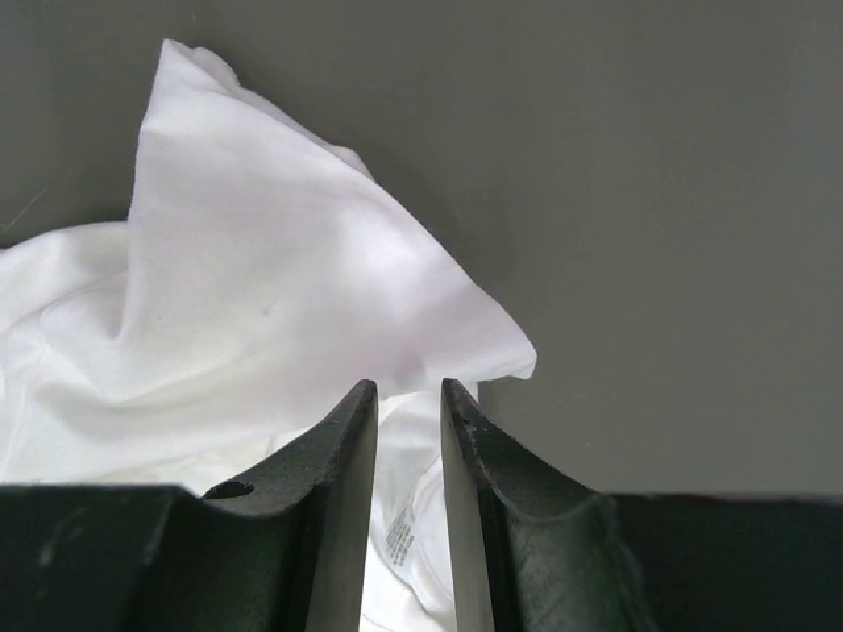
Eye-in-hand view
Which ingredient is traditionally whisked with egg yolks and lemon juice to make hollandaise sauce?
Melted butter
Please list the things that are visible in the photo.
A white piece of fabric, a dark grey surface and the two dark fingers of a gripper are visible.
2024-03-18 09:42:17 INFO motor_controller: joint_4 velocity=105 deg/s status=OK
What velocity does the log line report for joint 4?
105 deg/s
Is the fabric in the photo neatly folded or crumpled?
Crumpled
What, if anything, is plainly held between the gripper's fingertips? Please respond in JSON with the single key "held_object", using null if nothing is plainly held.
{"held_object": null}
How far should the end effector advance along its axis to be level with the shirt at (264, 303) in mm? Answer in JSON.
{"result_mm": 35}
